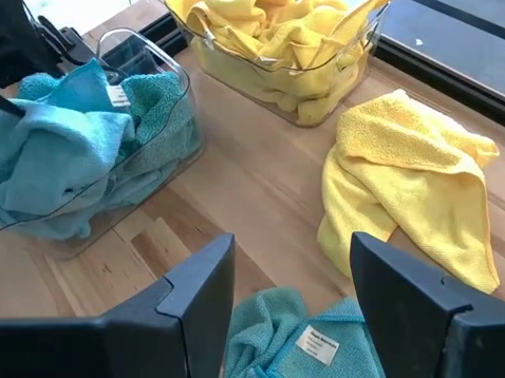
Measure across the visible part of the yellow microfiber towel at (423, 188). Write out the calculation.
True span ≈ 15.9 cm
Endpoints: (322, 176), (486, 196)
Span in the image = √((486 − 322)² + (196 − 176)²) = 165 px
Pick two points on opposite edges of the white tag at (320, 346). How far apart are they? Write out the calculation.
True span ≈ 3.1 cm
Endpoints: (301, 335), (334, 355)
Span in the image = √((334 − 301)² + (355 − 335)²) = 39 px
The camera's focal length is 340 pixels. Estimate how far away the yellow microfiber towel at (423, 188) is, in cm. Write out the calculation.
Depth = focal length × true span / span in the image = 340 × 15.9 / 165 = 32.8 cm
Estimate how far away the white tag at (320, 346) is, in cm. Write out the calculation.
Depth = focal length × true span / span in the image = 340 × 3.1 / 39 = 27.0 cm
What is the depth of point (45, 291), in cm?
37.8
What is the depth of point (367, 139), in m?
0.386
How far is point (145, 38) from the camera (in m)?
0.503
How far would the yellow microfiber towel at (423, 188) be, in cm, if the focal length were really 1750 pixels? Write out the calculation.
Depth = focal length × true span / span in the image = 1750 × 15.9 / 165 = 168.6 cm
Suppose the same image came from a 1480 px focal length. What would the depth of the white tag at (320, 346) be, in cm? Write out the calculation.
Depth = focal length × true span / span in the image = 1480 × 3.1 / 39 = 117.6 cm
